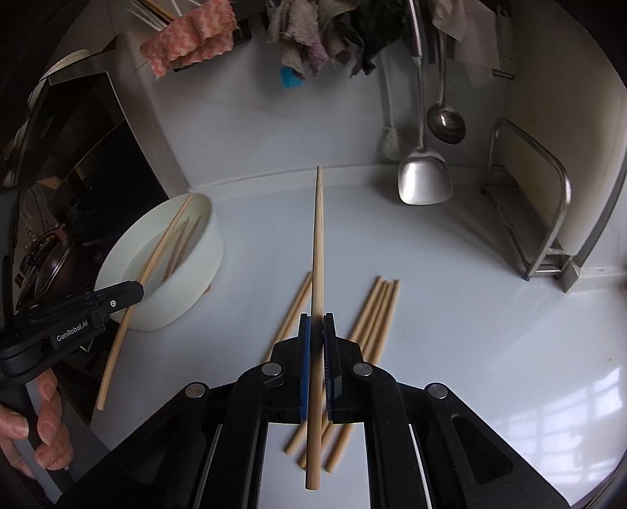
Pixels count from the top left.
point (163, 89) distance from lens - 32.6 cm
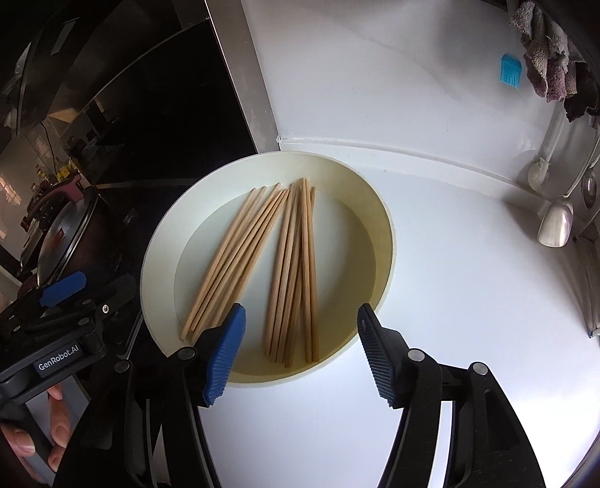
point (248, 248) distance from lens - 27.9 cm
